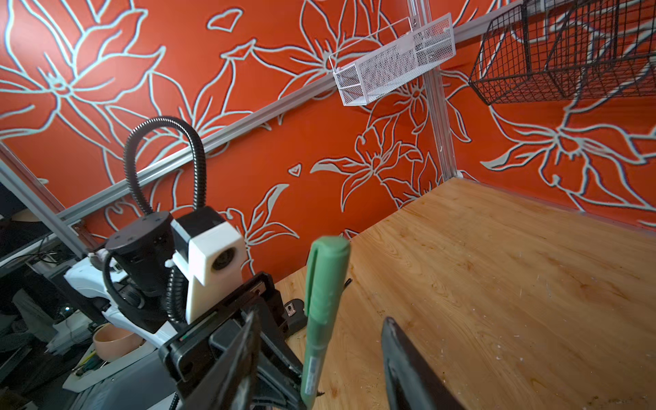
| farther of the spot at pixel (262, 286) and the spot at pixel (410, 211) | the spot at pixel (410, 211) |
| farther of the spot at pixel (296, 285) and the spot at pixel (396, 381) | the spot at pixel (296, 285) |
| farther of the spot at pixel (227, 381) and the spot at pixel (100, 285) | the spot at pixel (100, 285) |
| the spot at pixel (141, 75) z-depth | 516 mm |
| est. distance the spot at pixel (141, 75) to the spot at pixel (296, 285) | 611 mm |
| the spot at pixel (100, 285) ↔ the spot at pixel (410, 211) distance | 717 mm |
